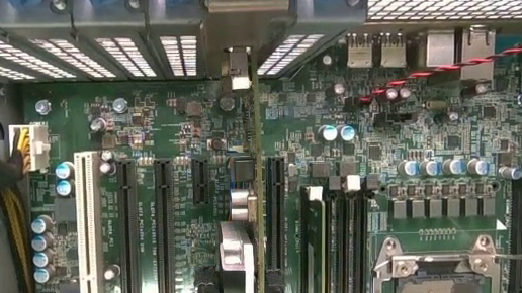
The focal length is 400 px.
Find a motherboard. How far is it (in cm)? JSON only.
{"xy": [387, 220], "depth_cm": 22.9}
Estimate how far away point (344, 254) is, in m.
0.227
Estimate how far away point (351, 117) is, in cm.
22.5
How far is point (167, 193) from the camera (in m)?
0.221
